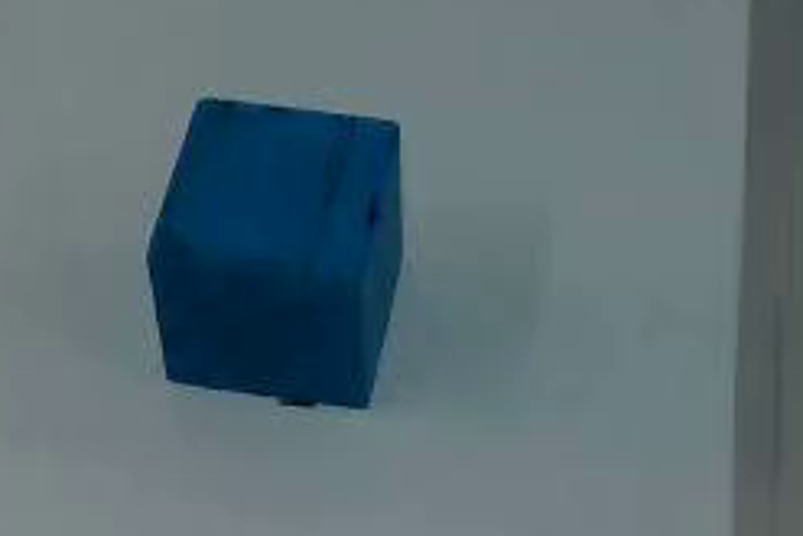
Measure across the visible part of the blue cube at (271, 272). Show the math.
Actual span ≈ 6.7 cm
Edge pixels: (250, 392), (301, 111)
Apparent span = √((301 − 250)² + (392 − 111)²) = 286 px
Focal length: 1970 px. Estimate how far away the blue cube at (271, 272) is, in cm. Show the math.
Depth = focal length × actual span / apparent span = 1970 × 6.7 / 286 = 46.2 cm
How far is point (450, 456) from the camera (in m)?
0.458
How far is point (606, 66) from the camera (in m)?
0.541
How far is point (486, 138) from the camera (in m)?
0.524
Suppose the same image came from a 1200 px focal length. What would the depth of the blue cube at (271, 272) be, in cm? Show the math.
Depth = focal length × actual span / apparent span = 1200 × 6.7 / 286 = 28.1 cm
